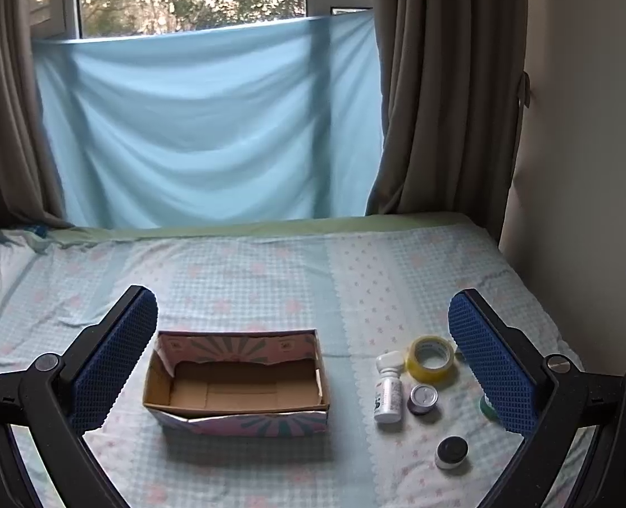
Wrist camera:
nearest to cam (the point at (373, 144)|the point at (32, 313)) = point at (32, 313)
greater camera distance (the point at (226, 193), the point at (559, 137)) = point at (226, 193)
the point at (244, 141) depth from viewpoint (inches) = 44.9
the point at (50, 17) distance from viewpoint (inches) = 29.7
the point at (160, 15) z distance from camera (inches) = 34.0
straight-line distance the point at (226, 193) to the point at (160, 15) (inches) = 27.6
